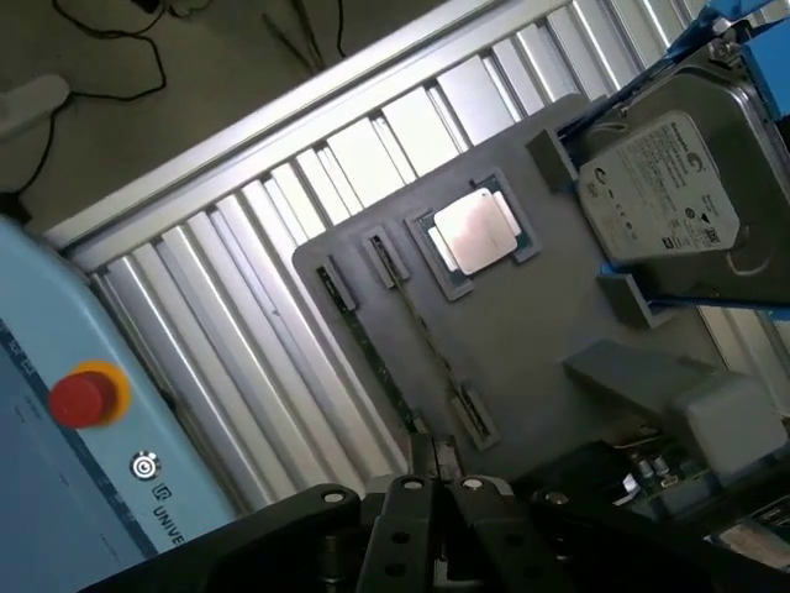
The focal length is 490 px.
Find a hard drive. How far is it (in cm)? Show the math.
Position in the image: (674, 187)
Opposite edges: (642, 88), (745, 302)
Apparent size = √((745 − 642)² + (302 − 88)²) = 237 px
Physical size ≈ 9.9 cm
Depth = focal length × physical size / apparent size = 490 × 9.9 / 237 = 20.5 cm
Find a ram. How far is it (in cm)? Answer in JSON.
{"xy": [372, 360], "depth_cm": 29.9}
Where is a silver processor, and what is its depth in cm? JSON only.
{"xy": [475, 230], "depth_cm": 28.8}
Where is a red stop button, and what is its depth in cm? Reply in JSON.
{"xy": [84, 395], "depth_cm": 25.3}
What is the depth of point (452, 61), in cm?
30.3
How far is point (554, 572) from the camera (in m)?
0.074
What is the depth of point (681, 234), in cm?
21.7
